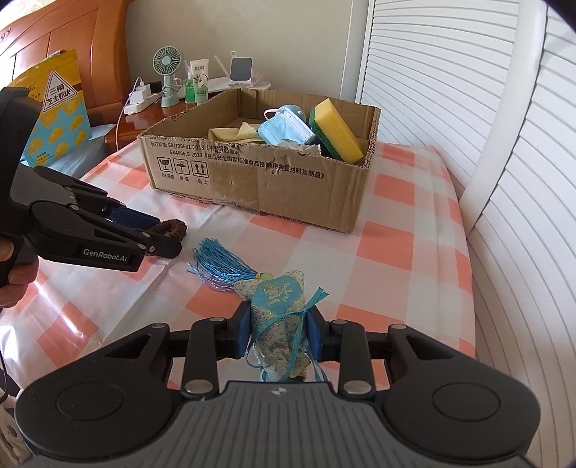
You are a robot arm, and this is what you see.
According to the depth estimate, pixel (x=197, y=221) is 27.6 cm from the camera.
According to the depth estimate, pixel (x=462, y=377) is 5.2 cm from the camera.
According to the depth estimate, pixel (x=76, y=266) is 22.8 cm from the camera.
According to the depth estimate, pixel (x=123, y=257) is 15.3 cm from the camera.
